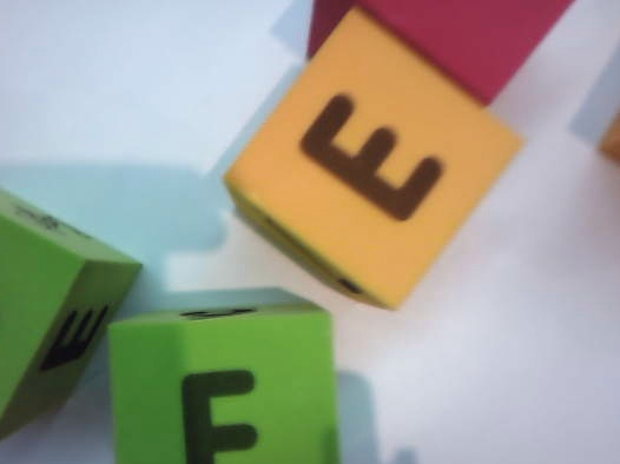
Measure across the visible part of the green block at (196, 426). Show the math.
True size ≈ 5.0 cm
Opposite edges: (116, 431), (336, 419)
Size in the image = √((336 - 116)² + (431 - 419)²) = 220 px
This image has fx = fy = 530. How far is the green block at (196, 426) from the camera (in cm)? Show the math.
Depth = focal length × true size / size in the image = 530 × 5.0 / 220 = 12.0 cm
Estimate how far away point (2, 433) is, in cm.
12.7
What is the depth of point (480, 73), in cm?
12.4
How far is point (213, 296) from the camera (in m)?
0.17
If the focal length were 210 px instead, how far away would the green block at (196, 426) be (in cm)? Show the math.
Depth = focal length × true size / size in the image = 210 × 5.0 / 220 = 4.8 cm
